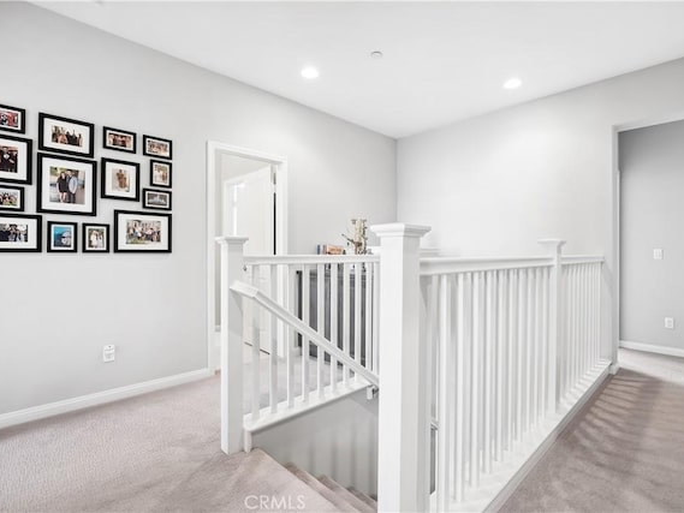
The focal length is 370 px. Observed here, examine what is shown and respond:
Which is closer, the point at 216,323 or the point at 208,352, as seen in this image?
the point at 208,352

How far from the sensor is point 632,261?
3.86 metres

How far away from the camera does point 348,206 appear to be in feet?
14.1

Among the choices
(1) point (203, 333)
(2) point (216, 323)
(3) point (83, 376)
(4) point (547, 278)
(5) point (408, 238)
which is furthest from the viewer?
(2) point (216, 323)

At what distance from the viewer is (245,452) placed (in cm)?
190

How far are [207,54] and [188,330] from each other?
2.20 metres

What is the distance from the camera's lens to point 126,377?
2.73 metres

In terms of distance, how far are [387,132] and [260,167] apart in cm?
166

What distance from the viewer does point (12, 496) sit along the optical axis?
162cm

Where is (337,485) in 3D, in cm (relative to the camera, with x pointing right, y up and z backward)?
(-2, -132, -212)

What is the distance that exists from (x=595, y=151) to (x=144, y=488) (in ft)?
13.4

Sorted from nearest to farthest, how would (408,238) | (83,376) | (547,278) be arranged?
1. (408,238)
2. (547,278)
3. (83,376)

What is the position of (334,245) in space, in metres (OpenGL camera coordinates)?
(-0.08, 0.12, -4.14)

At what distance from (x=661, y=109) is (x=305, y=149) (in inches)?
124

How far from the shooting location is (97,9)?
2.40m

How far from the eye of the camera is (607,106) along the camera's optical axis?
3193 mm

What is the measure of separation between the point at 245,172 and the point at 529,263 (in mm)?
3656

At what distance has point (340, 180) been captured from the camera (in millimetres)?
4226

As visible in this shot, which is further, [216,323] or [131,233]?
[216,323]

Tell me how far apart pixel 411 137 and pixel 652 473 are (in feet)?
13.4

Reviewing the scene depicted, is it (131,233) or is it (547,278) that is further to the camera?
(131,233)

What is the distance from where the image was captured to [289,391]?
221cm

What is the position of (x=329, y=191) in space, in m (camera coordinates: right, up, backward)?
(-0.13, 0.73, -4.12)
